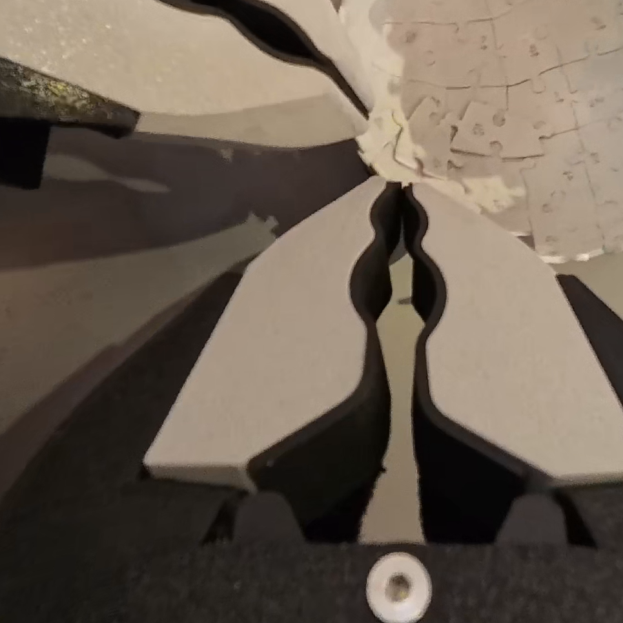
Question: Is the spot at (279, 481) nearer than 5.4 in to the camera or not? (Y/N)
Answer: Y

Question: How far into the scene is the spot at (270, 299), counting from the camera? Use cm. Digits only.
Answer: 9.2

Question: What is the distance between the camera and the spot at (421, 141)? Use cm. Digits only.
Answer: 15.9

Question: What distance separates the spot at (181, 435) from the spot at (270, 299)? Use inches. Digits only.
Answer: 1.0

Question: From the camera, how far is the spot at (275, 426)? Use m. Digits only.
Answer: 0.073

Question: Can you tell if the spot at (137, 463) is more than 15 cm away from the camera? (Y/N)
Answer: N

